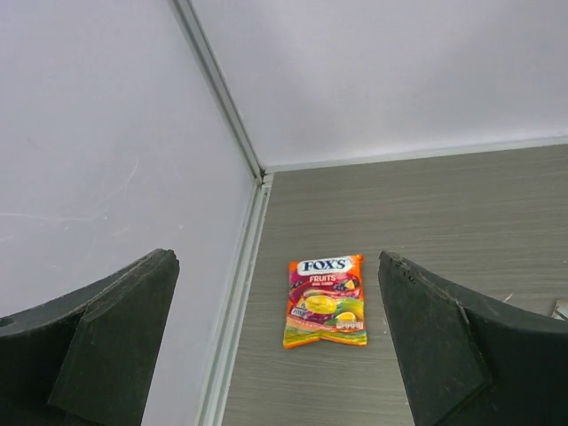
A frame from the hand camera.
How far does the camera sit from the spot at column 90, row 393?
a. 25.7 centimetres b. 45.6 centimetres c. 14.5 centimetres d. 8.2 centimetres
d
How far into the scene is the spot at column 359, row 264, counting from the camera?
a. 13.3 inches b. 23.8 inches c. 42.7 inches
b
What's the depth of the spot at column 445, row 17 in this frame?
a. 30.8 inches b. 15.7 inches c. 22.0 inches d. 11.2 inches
c
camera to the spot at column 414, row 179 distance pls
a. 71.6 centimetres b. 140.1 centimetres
a
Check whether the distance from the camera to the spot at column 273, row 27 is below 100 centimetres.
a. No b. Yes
b
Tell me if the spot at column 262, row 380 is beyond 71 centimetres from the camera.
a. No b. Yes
a
